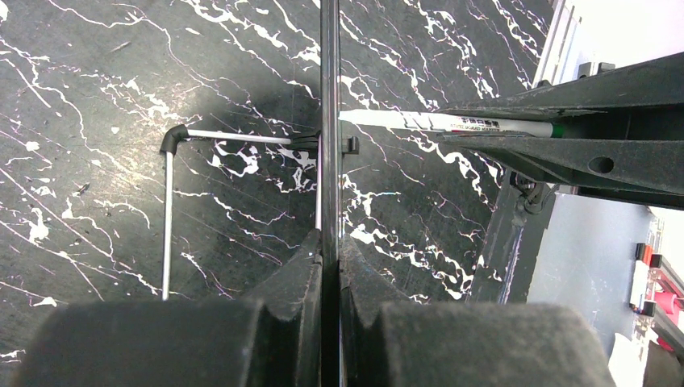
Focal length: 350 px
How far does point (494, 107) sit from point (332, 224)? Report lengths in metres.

0.126

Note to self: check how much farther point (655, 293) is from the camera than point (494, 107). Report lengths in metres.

0.563

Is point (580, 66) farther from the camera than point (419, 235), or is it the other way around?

point (580, 66)

